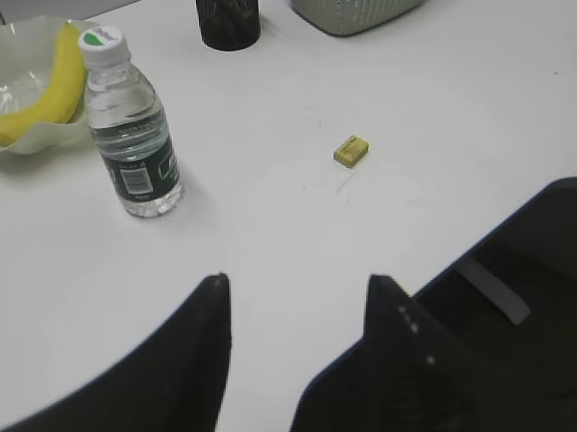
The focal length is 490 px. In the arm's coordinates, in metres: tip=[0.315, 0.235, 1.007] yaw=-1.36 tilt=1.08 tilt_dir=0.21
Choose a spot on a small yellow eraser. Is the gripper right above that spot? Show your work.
Small yellow eraser: pixel (352, 149)
Going straight down, the gripper lands: below the picture
Offset right in the picture: about 0.062 m
Offset up in the picture: about 0.287 m
Picture right, in the arm's axes = (cos(yaw), sin(yaw)) = (cos(-1.36), sin(-1.36)) = (0.209, -0.978)
Picture up, in the arm's axes = (-sin(yaw), cos(yaw)) = (0.978, 0.209)
Move = offset right * picture right + offset up * picture up = 0.062 * (0.209, -0.978) + 0.287 * (0.978, 0.209) = (0.294, -0.001) m
Goal = tip + move = (0.315, 0.235) + (0.294, -0.001) = (0.609, 0.234) m
Distance to move = sqrt(0.294^2 + (-0.001)^2) = 0.294 m
Lined up (within 0.02 m)? 0.294 >= 0.02, so no
